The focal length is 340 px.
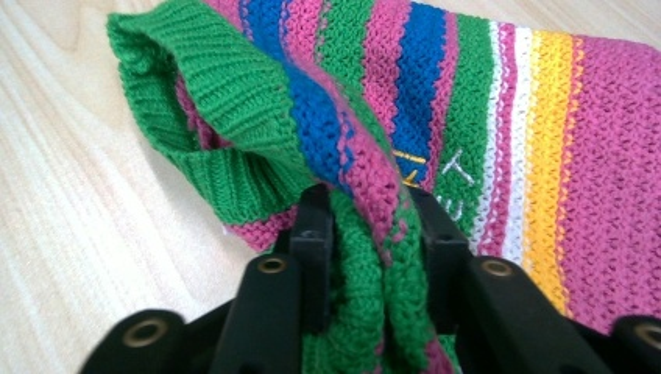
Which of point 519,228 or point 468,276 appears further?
point 519,228

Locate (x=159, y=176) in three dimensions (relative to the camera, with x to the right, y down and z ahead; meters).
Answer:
(-0.062, -0.004, 0.122)

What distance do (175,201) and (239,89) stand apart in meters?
0.061

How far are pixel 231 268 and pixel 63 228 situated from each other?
6.2 centimetres

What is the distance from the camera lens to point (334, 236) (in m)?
0.077

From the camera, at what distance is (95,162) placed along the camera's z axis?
0.124 metres

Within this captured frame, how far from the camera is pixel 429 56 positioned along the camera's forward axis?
9.8 centimetres

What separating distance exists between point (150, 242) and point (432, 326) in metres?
0.095

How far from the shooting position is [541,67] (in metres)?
0.099

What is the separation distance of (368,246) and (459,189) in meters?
0.036

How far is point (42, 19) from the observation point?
0.143 m

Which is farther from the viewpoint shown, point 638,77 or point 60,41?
point 60,41

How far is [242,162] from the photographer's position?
0.091 meters

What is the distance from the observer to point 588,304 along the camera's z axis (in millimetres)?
87

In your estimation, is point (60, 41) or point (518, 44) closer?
point (518, 44)

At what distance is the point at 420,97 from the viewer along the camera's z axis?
98 millimetres

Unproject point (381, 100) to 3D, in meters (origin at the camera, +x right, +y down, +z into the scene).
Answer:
(0.015, -0.026, 0.100)
